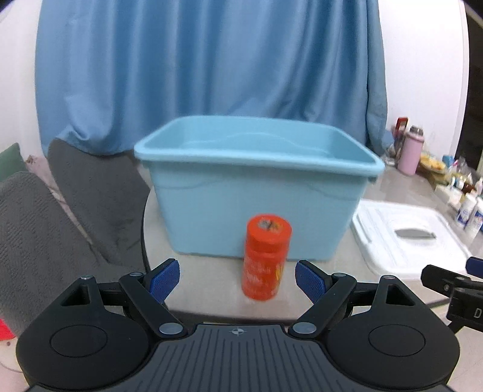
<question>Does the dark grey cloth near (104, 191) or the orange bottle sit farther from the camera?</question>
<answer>the dark grey cloth</answer>
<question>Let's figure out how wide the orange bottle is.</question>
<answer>1.8 inches</answer>
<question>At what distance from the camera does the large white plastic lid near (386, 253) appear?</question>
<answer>12.7 inches</answer>
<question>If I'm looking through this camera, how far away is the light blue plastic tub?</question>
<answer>9.6 inches</answer>
